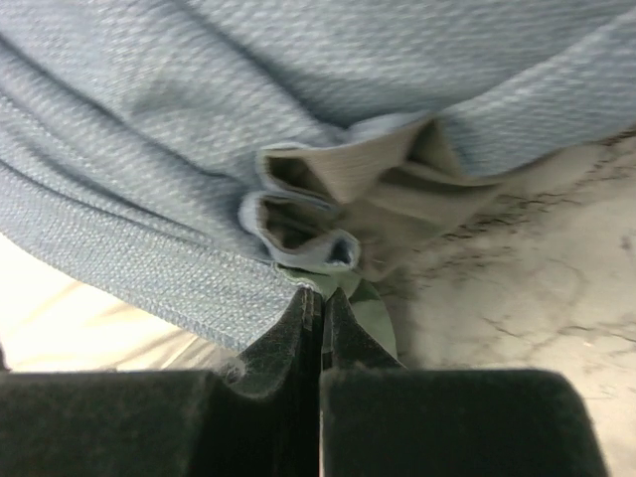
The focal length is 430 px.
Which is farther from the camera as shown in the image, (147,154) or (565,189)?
(565,189)

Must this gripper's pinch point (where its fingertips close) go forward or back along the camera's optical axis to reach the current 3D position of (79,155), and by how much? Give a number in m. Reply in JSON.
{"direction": "forward", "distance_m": 0.025}

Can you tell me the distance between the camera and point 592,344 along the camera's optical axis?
0.235 m

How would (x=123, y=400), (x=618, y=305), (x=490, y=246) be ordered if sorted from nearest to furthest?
(x=123, y=400) < (x=618, y=305) < (x=490, y=246)

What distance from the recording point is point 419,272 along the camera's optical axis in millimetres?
310

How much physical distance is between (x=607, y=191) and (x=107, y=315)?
326 millimetres

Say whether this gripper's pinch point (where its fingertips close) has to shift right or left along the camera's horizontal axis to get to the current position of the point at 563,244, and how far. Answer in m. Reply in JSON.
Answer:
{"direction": "right", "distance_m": 0.138}

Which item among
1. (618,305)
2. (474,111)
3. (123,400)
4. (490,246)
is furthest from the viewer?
(490,246)

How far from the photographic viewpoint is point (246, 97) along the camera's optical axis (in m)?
0.144

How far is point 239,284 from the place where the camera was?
18.0 centimetres

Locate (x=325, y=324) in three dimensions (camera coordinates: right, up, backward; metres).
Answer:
(0.002, -0.022, -0.108)

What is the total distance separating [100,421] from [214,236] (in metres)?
0.141

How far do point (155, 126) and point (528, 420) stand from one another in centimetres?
15.6

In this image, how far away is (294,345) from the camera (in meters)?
0.093

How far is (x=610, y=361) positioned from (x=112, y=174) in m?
0.267

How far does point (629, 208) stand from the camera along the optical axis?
21.4 centimetres

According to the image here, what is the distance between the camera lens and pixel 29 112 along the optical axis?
17.9 cm

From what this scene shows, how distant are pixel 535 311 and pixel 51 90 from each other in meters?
0.271

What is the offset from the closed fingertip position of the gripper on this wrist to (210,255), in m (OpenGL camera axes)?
(-0.047, 0.013, -0.030)

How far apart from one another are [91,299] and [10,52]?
0.176 metres

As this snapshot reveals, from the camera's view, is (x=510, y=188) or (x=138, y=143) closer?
(x=138, y=143)

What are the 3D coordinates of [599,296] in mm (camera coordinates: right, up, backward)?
(157, -32, -229)

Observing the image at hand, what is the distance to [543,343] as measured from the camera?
0.837 feet

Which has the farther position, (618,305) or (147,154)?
(618,305)

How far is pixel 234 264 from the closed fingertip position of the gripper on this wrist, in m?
0.048

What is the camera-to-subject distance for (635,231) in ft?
0.700

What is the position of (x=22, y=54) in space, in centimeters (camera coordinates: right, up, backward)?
(-11.7, 7.3, -17.6)
